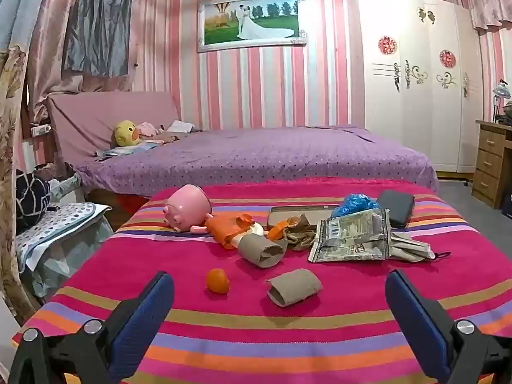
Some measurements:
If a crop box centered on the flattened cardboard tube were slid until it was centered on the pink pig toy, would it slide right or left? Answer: Left.
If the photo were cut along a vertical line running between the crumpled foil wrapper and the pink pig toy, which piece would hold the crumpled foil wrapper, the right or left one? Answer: Right.
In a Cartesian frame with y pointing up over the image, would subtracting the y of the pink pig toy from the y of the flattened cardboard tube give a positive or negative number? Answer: Negative.
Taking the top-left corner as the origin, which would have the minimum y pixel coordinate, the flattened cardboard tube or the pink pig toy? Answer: The pink pig toy.
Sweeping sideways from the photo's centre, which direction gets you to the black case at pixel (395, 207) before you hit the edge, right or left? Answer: Right.
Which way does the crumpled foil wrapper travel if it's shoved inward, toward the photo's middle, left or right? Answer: Left.
